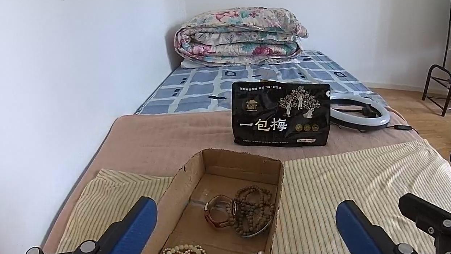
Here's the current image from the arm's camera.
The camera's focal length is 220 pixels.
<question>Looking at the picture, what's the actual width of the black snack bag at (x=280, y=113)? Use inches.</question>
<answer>approximately 6.0in</answer>
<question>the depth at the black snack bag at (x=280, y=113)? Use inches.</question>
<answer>approximately 20.5in</answer>
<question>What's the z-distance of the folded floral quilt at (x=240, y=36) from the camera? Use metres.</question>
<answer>approximately 1.142m</answer>
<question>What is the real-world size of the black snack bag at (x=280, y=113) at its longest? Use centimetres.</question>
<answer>approximately 23.6cm</answer>
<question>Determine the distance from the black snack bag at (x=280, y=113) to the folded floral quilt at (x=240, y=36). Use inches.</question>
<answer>approximately 31.6in</answer>
